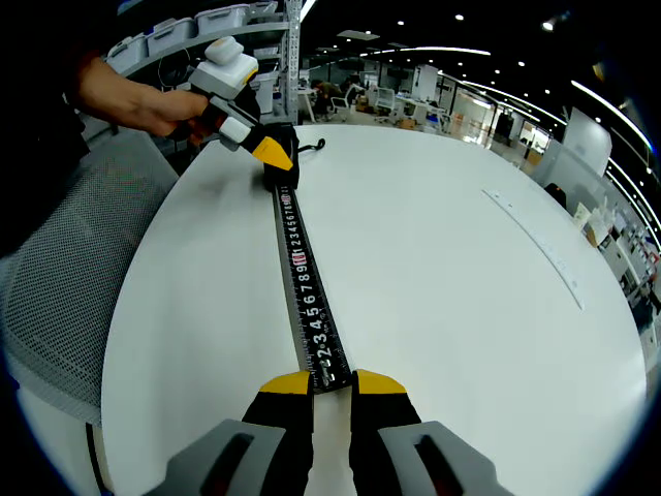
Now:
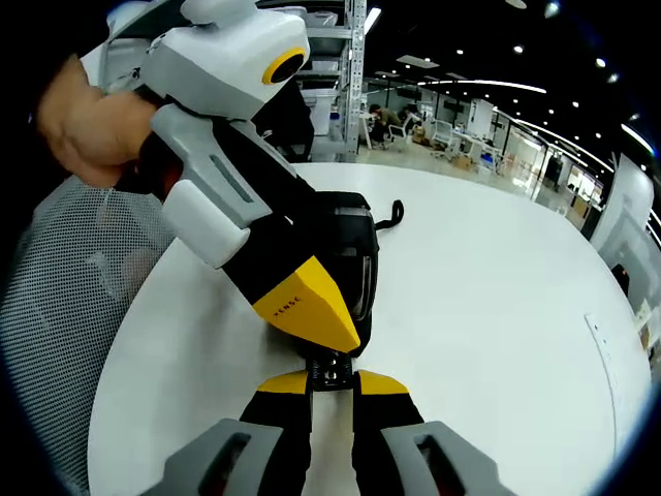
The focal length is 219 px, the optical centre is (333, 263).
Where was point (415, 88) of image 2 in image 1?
[357, 59]
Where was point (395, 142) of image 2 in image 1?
[338, 112]
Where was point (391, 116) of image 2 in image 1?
[333, 88]
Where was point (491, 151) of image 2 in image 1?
[436, 111]
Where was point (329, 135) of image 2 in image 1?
[274, 112]
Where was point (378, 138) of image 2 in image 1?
[321, 111]
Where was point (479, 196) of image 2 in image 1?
[394, 135]
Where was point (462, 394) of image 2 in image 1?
[359, 201]
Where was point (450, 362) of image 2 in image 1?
[351, 191]
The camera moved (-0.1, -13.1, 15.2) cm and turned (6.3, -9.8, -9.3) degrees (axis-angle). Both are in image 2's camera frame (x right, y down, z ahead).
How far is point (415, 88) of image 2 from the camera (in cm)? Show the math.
Match in image 1: (357, 59)
Lens distortion: too large to triangulate
Estimated depth ~ 378.8 cm
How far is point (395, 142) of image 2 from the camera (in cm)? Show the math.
Match in image 1: (338, 112)
Lens distortion: too large to triangulate
Estimated depth ~ 358.0 cm
